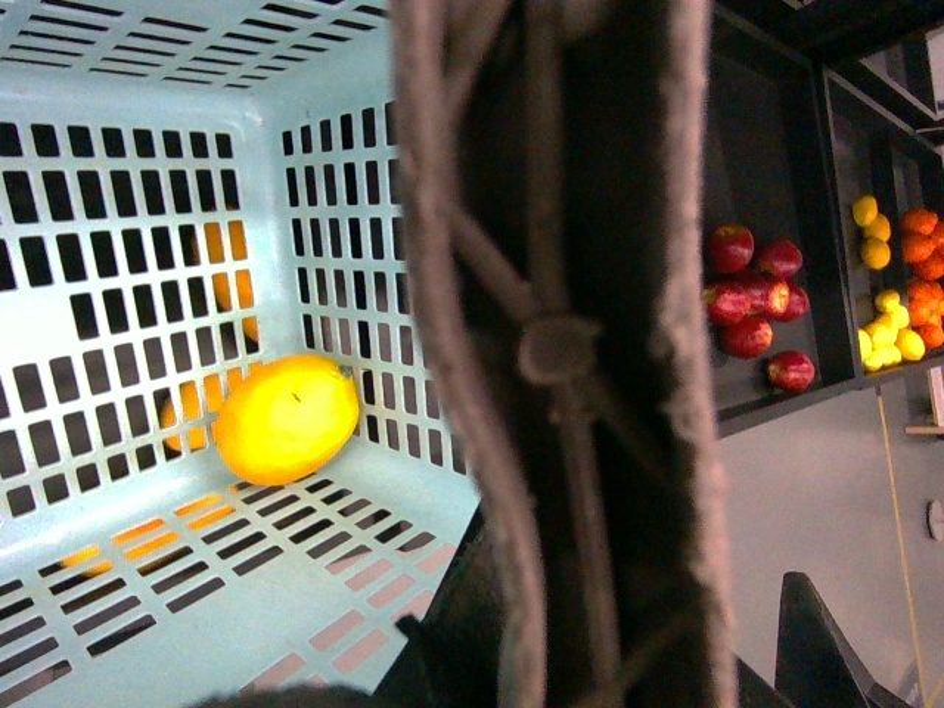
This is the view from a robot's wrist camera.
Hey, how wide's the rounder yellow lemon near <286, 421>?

7.7 centimetres

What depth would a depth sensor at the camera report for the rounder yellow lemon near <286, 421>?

30.1 centimetres

